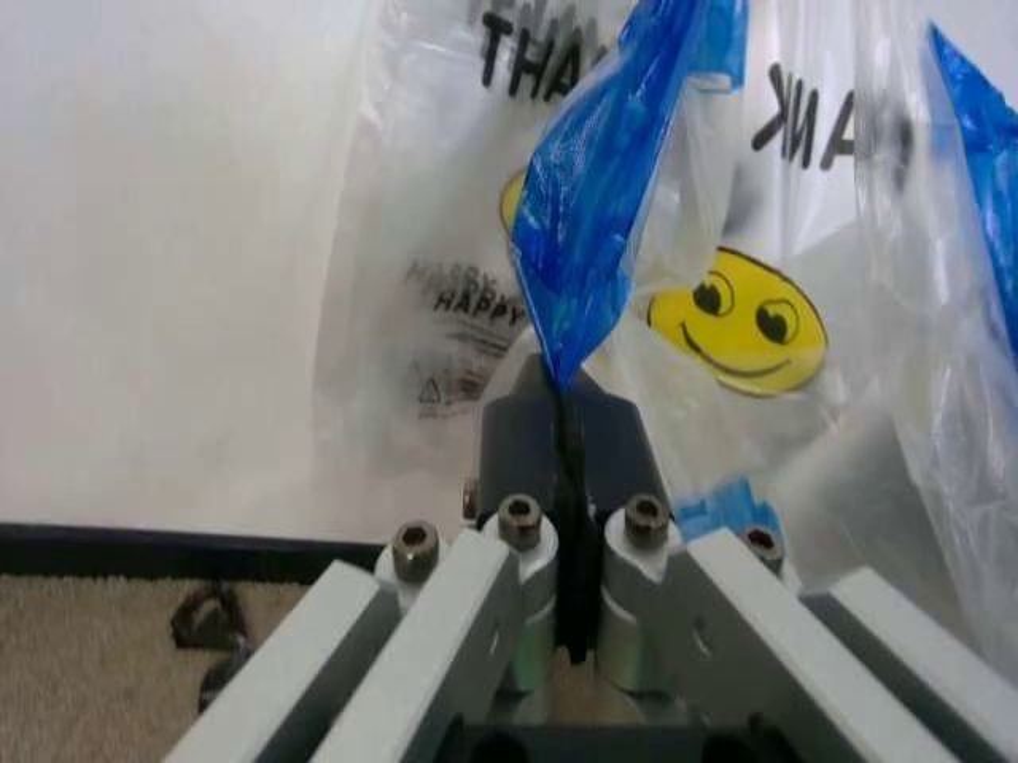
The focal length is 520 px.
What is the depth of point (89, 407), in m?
0.388
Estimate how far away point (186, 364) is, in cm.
39.0
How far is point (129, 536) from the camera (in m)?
0.457
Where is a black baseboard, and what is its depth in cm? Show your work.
Location: (34, 549)
Opposite edges: (188, 577), (190, 534)
Apparent size = sqrt((190 - 188)^2 + (577 - 534)^2) = 43 px
Actual size ≈ 3.8 cm
Distance from the camera = focal length * actual size / apparent size = 520 * 3.8 / 43 = 46.0 cm
